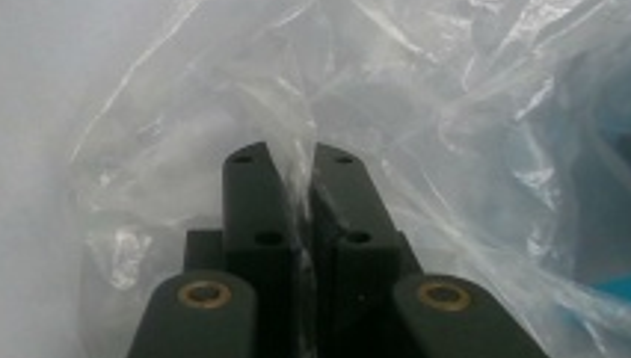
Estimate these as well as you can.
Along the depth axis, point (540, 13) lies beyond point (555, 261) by 2 centimetres.
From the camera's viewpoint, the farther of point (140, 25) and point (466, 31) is point (466, 31).
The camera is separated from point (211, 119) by 11 centimetres.
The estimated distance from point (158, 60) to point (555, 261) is 8 centimetres.
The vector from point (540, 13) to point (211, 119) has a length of 8 centimetres.
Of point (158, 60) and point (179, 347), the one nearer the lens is point (179, 347).
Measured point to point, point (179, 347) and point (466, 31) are 10 centimetres apart.
